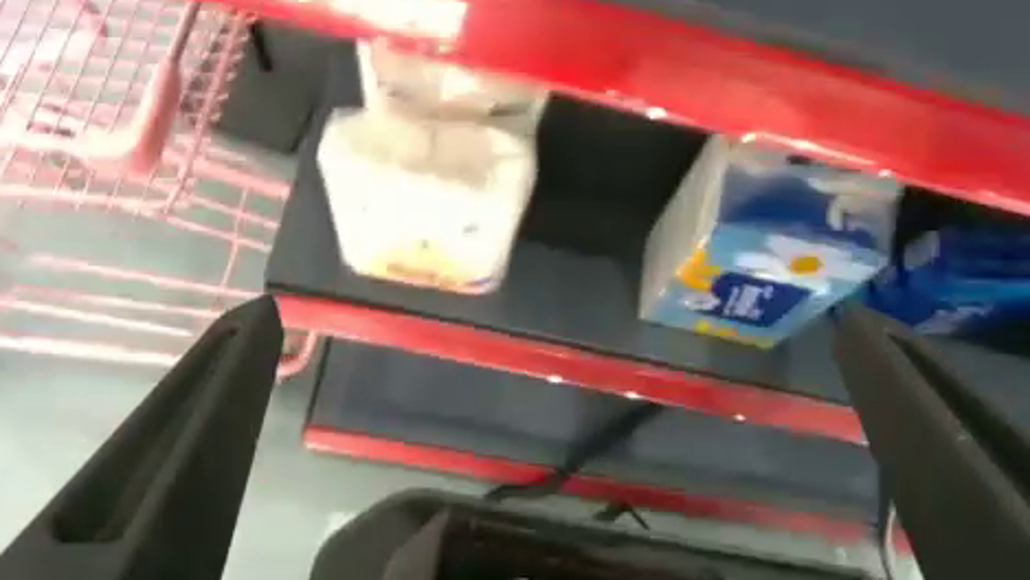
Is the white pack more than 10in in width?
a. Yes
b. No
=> b.
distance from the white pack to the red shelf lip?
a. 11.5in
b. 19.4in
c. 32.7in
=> a.
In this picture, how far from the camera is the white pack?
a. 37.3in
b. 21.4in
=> b.
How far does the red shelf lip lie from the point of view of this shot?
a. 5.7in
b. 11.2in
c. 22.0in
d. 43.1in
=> b.
